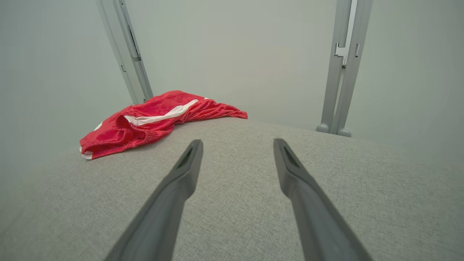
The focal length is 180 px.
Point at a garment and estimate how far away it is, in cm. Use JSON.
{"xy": [136, 127], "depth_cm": 36.4}
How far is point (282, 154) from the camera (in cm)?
9.4
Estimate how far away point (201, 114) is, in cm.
45.4
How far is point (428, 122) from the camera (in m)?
0.46
